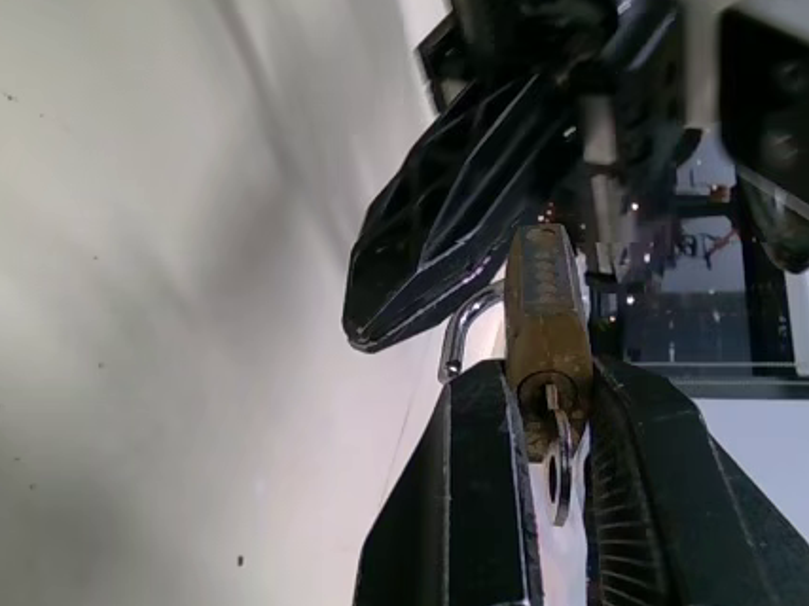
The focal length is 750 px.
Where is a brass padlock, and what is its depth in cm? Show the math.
Position in the image: (544, 336)
Opposite edges: (505, 343), (587, 341)
Size in pixels = sqrt((587 - 505)^2 + (343 - 341)^2) = 82 px
Real size: about 1.1 cm
Distance = focal length * real size / size in pixels = 750 * 1.1 / 82 = 10.1 cm
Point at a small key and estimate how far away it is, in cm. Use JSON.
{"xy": [556, 474], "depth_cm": 9.6}
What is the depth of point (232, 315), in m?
0.195
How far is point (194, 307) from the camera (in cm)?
18.0
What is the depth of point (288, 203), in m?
0.224
